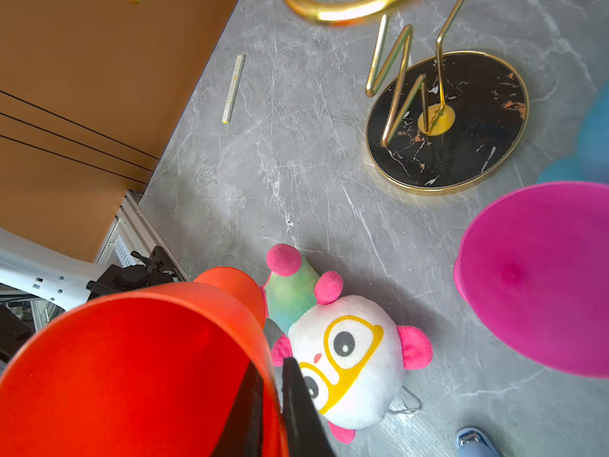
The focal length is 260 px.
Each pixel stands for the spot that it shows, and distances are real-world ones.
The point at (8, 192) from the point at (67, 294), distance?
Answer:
around 32.4 cm
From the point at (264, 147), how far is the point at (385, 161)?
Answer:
around 21.1 cm
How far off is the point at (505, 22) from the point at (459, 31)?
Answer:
around 4.3 cm
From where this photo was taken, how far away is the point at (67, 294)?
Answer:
around 34.2 cm
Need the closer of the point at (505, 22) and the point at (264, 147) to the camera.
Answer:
the point at (505, 22)
